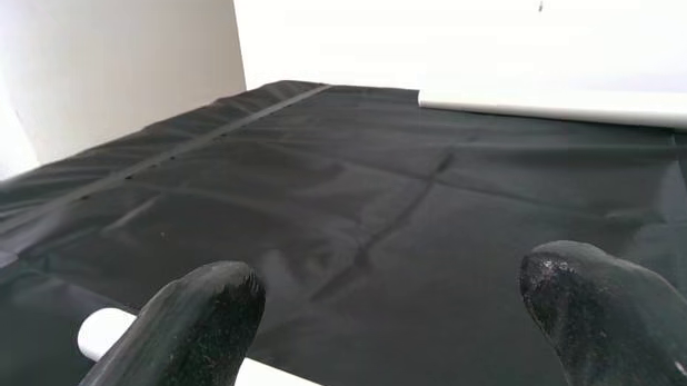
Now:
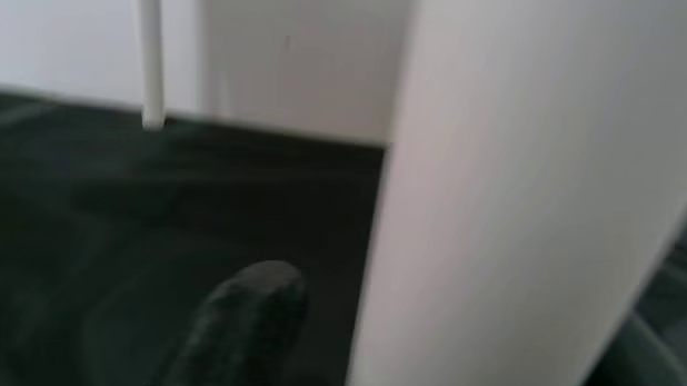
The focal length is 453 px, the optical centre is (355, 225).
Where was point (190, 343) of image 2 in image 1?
on the gripper
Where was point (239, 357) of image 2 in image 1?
on the gripper
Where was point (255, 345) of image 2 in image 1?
on the gripper
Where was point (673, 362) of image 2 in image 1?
on the gripper
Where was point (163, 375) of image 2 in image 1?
on the gripper
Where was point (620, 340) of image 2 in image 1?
on the gripper
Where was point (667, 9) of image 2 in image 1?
out of view
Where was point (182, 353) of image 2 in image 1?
on the gripper
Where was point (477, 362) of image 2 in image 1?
out of view
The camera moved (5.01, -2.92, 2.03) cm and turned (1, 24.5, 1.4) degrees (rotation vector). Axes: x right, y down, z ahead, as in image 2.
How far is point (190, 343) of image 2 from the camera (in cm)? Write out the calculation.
Match in image 1: it moves with the camera, so can't triangulate
Depth by eye ≈ 6.5 cm
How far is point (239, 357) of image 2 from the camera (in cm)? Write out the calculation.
Match in image 1: it moves with the camera, so can't triangulate
Depth by eye ≈ 6.6 cm
